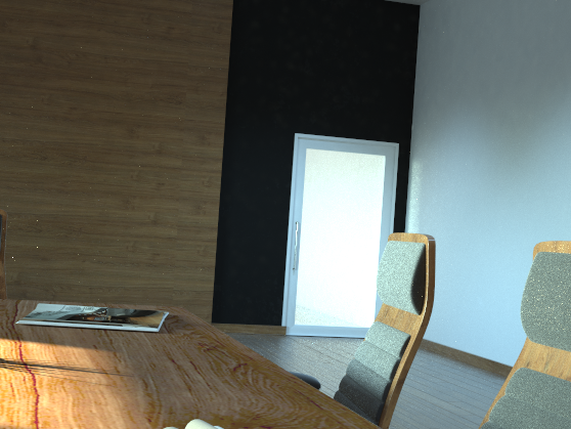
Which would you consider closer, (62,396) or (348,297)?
(62,396)

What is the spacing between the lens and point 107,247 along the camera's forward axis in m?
9.07

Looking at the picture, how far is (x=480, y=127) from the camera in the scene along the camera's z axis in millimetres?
8534

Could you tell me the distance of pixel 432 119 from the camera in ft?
31.4

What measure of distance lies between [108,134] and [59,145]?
19.4 inches

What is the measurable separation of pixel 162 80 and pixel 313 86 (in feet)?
5.40

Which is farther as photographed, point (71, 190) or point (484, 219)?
point (71, 190)

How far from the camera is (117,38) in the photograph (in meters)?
9.10

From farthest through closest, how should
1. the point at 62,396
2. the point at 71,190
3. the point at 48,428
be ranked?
the point at 71,190
the point at 62,396
the point at 48,428

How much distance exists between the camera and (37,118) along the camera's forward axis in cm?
889

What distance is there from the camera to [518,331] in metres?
7.61

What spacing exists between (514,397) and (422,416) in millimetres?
4032

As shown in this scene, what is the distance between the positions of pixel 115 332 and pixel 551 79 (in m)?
5.78

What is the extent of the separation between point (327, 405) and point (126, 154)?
7750mm

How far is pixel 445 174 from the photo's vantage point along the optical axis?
9.17 m

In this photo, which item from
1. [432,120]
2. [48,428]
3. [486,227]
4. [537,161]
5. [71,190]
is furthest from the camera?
[432,120]

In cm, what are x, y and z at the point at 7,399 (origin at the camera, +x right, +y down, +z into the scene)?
(-46, 30, 148)

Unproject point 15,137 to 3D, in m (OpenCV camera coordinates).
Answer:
(-2.62, -0.75, 8.84)

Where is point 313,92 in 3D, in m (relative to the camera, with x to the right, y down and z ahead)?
(0.30, -1.31, 9.77)

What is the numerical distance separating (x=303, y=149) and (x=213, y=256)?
1512 millimetres

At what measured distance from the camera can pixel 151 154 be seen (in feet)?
30.2

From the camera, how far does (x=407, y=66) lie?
1007 centimetres

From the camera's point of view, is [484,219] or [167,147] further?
[167,147]
